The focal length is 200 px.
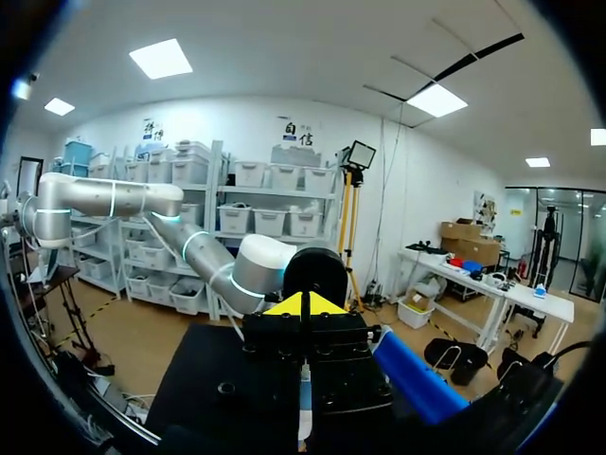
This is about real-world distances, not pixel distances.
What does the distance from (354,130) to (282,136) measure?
959 mm

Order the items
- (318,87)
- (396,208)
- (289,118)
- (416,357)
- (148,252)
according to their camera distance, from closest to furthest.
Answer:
(416,357) → (148,252) → (318,87) → (289,118) → (396,208)

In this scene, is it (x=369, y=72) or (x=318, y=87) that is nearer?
(x=369, y=72)

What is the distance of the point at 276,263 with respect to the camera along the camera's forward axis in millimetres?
349

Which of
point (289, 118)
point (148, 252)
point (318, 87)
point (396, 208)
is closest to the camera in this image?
point (148, 252)

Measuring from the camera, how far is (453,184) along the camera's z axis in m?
2.85

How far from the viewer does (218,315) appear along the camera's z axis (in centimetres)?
178.0

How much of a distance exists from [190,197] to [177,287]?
1.02 metres

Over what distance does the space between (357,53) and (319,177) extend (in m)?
1.26

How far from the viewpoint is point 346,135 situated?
7.848 feet

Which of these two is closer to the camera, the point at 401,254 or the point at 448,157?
the point at 401,254

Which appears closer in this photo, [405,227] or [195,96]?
[195,96]

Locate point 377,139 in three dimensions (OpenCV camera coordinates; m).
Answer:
(0.970, -1.131, 2.483)

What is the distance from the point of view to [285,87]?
1970mm

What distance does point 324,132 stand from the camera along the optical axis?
7.660 ft

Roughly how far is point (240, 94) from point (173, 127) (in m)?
0.97

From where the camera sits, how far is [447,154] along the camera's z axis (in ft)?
9.13

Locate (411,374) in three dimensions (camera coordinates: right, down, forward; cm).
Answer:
(17.3, 25.4, 22.4)

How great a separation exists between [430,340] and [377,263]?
1.33 metres

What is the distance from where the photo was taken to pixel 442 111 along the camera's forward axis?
1.84 m

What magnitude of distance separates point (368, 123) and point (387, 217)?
1334 millimetres

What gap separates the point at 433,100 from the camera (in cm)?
166.6

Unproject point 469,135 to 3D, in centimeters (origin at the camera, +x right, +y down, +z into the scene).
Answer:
(262.1, -140.0, 220.2)
